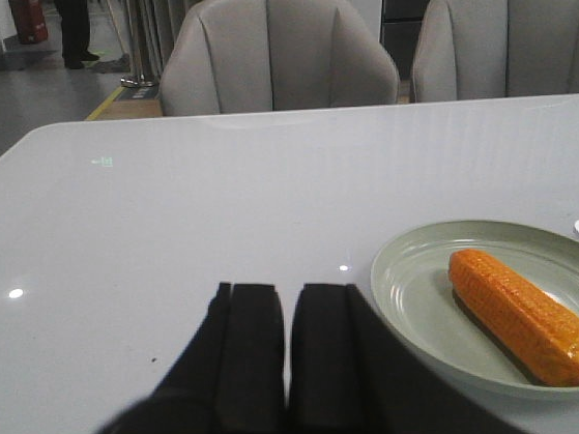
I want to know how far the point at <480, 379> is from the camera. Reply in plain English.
It's about 30.4 cm away.
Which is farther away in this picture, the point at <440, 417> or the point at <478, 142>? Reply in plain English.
It would be the point at <478, 142>.
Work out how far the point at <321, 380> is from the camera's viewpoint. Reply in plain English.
Its depth is about 8.2 cm.
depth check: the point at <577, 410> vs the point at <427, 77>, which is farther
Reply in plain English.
It would be the point at <427, 77>.
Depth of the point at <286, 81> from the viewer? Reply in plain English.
The camera is 112.2 cm from the point at <286, 81>.
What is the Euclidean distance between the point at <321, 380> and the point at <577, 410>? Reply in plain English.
approx 30.6 cm
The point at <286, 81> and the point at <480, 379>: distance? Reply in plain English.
Estimated: 91.7 cm.
